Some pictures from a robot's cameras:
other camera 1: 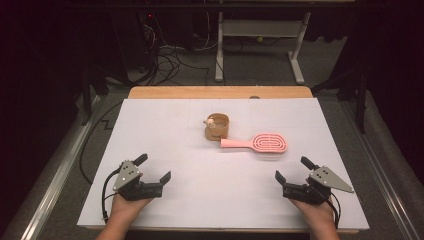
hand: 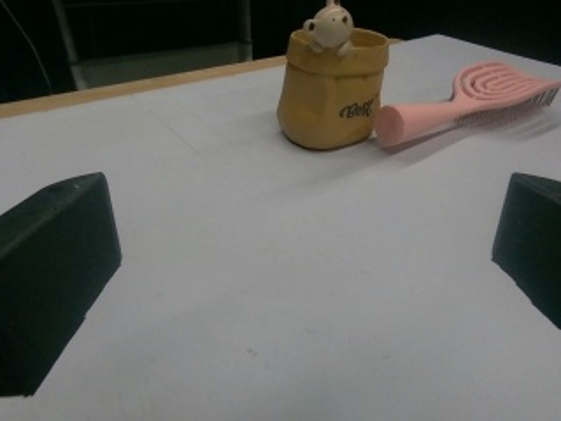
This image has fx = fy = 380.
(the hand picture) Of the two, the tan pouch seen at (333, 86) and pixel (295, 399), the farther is the tan pouch seen at (333, 86).
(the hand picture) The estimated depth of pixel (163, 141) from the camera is 12.4 in.
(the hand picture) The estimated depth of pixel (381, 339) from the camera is 6.6 in.
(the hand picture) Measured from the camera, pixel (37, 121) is 13.3 in away.
